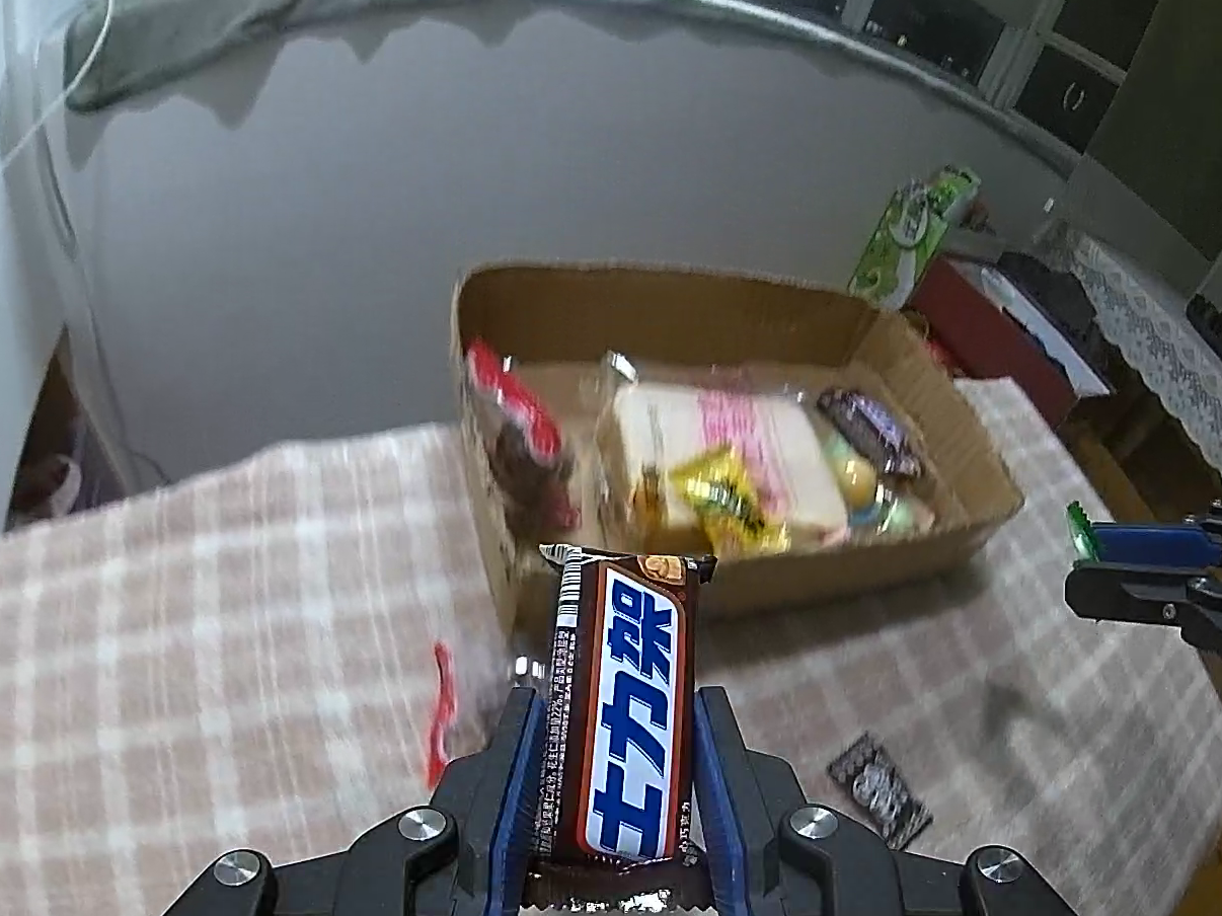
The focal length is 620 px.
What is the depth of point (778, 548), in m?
0.204
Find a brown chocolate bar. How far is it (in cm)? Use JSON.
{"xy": [615, 774], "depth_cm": 10.1}
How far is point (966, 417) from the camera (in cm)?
29.6
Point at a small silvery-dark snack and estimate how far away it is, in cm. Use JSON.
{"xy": [862, 769], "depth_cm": 22.8}
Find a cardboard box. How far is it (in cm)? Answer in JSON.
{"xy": [553, 317], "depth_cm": 29.6}
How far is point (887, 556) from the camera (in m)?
0.241
